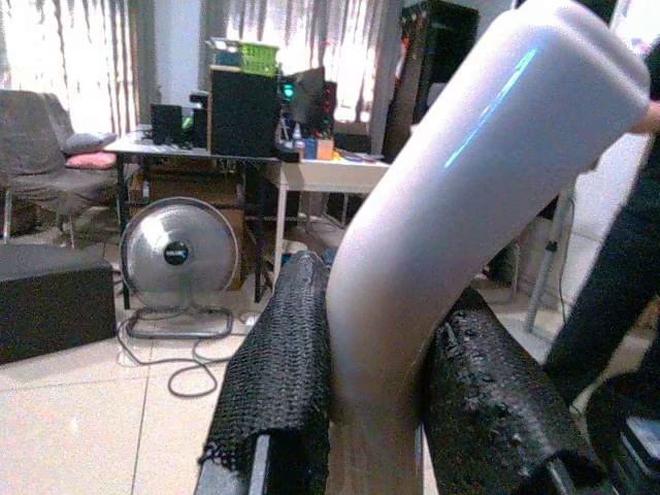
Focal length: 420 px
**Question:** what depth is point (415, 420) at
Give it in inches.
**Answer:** 3.0

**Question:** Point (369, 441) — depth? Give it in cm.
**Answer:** 7.7

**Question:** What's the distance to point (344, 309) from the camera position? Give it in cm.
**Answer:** 7.0

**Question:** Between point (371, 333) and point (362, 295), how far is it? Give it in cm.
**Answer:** 0.7

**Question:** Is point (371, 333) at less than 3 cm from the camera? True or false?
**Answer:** False

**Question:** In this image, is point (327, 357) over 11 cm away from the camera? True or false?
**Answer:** False

